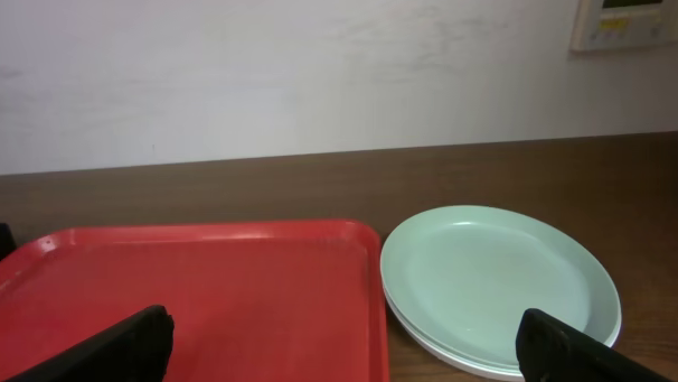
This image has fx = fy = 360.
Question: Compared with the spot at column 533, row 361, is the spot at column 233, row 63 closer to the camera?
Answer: no

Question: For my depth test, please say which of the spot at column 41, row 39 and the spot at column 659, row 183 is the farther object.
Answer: spot at column 41, row 39

